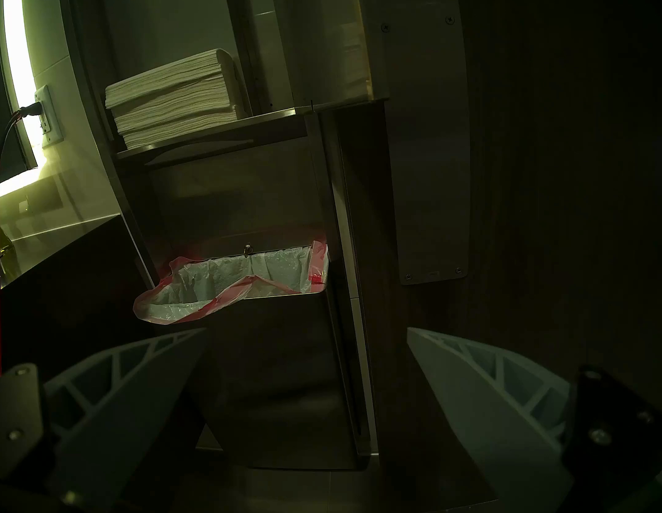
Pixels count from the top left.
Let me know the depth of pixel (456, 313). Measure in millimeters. 350
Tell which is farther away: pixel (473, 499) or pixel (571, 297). pixel (473, 499)
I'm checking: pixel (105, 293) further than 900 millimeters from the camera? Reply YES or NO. NO
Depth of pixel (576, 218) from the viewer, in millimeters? 290
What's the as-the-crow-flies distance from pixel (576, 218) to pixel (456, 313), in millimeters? 164
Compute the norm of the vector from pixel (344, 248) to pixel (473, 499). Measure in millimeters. 629
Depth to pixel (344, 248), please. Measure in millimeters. 581
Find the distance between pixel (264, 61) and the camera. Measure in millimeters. 501
